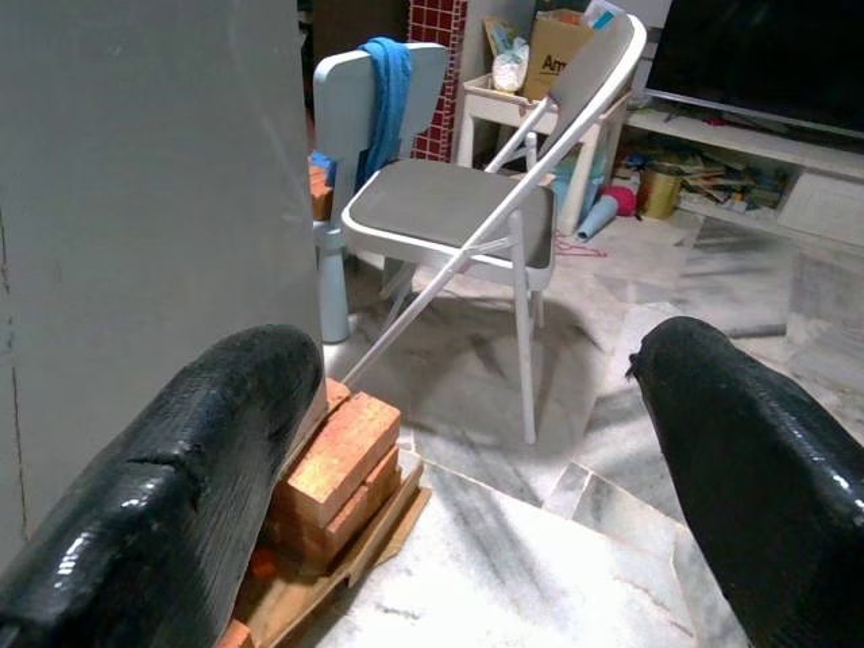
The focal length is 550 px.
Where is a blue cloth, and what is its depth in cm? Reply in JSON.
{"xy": [392, 57], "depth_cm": 98.0}
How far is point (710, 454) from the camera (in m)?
0.08
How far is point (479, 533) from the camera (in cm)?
91.1
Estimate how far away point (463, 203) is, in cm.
99.8
